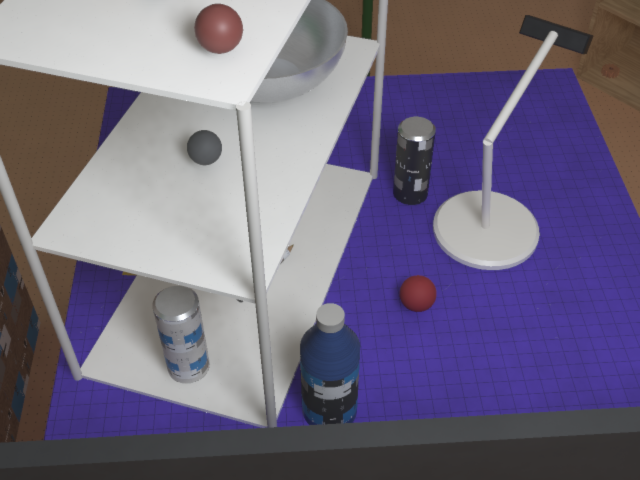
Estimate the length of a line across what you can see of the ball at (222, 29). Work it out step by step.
Real size ≈ 3.8 cm
Edge pixels: (194, 29), (242, 29)
Size in pixels = 242 - 194 = 48 px
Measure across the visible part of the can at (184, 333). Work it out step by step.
Real size ≈ 4.9 cm
Edge pixels: (160, 338), (203, 330)
Size in pixels = √((203 - 160)² + (338 - 330)²) = 44 px
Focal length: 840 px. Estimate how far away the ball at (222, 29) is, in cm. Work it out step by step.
Depth = focal length × real size / size in pixels = 840 × 3.8 / 48 = 66.5 cm
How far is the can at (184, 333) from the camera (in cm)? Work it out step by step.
Depth = focal length × real size / size in pixels = 840 × 4.9 / 44 = 93.5 cm
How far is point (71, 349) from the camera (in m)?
1.012
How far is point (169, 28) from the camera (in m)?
0.722
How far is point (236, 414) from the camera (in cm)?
101.2
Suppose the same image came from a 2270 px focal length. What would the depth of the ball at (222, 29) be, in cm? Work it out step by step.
Depth = focal length × real size / size in pixels = 2270 × 3.8 / 48 = 179.7 cm
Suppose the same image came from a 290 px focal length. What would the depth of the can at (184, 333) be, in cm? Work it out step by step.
Depth = focal length × real size / size in pixels = 290 × 4.9 / 44 = 32.3 cm
